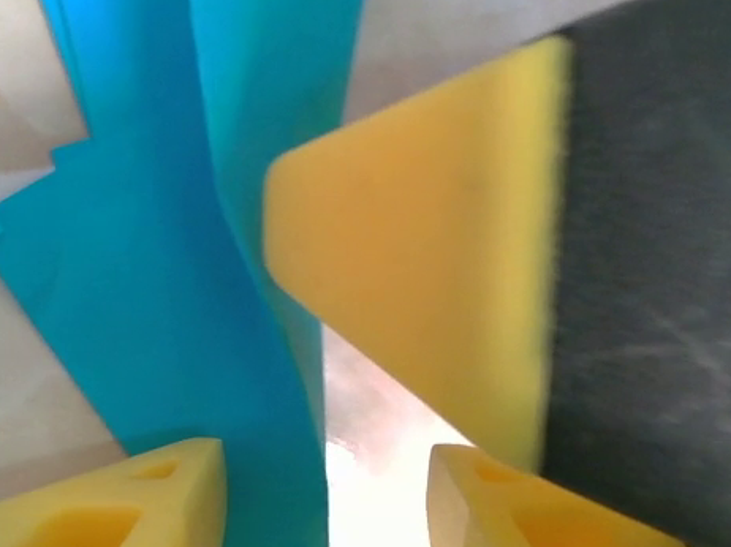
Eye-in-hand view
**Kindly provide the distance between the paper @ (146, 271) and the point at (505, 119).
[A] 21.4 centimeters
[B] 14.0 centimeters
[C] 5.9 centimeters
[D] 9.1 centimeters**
[C]

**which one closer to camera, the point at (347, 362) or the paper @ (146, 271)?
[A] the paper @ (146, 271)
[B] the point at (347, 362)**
[A]

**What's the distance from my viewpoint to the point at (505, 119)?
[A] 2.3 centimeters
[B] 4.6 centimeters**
[B]

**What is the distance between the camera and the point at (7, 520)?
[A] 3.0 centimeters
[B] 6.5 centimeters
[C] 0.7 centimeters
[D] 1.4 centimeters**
[B]

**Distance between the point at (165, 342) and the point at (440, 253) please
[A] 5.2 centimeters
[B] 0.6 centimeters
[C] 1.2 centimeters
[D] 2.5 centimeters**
[A]

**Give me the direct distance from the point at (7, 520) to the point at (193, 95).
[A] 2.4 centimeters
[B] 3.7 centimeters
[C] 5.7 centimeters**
[C]

